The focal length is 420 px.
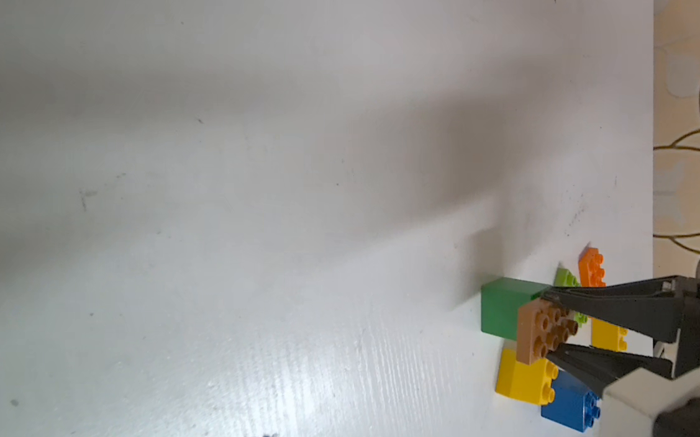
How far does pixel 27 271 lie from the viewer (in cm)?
13.4

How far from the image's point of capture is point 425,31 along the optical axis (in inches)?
9.04

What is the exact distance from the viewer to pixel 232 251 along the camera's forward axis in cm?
16.9

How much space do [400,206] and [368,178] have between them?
26 millimetres

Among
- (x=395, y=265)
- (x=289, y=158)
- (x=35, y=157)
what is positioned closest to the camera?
(x=35, y=157)

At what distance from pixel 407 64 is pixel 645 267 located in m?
0.532

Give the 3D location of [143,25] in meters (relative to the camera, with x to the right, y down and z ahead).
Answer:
(-0.064, -0.058, 0.149)

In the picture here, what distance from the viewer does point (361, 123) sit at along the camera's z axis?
0.205m

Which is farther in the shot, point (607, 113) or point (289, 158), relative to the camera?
point (607, 113)

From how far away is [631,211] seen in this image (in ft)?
1.596

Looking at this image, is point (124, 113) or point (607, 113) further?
point (607, 113)

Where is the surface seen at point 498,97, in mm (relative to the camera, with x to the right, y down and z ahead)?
(105, -80, 279)

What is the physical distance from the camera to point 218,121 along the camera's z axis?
0.539 ft

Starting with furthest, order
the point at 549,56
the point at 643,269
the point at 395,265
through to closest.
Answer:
the point at 643,269 → the point at 549,56 → the point at 395,265

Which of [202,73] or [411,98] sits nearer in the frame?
[202,73]

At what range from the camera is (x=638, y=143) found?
0.492 meters

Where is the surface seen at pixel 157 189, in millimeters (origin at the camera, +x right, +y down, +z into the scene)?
(-62, -9, 153)

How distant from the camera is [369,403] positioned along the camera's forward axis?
0.216m

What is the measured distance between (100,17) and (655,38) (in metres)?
0.735

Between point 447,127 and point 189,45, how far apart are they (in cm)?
14.4

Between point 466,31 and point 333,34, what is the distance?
0.104 meters

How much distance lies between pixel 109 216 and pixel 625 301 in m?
0.255

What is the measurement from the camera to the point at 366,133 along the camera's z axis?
20.7 cm
